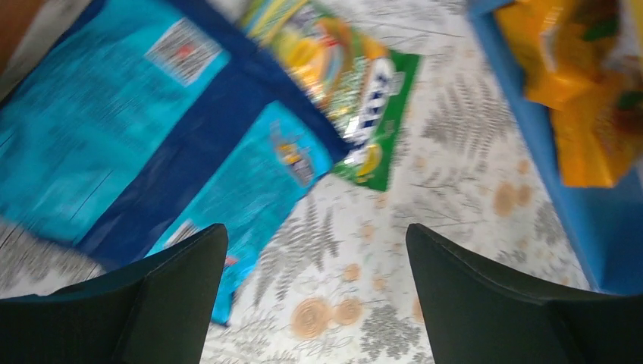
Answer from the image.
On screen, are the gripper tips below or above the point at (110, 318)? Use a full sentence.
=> In the frame, the gripper tips are above the point at (110, 318).
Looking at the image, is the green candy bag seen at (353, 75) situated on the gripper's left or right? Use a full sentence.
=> With respect to the fingers, the green candy bag seen at (353, 75) is located on the right.
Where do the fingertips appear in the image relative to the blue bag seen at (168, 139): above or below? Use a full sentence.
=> The fingertips appear below the blue bag seen at (168, 139) in the image.
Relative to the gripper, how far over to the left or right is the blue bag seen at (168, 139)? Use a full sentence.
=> The lateral move that lines the hand up with the blue bag seen at (168, 139) is 3.6 inches left.
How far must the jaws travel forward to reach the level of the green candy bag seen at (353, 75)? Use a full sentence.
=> The forward distance from the fingertips along the tool axis to the green candy bag seen at (353, 75) is 6.4 inches.
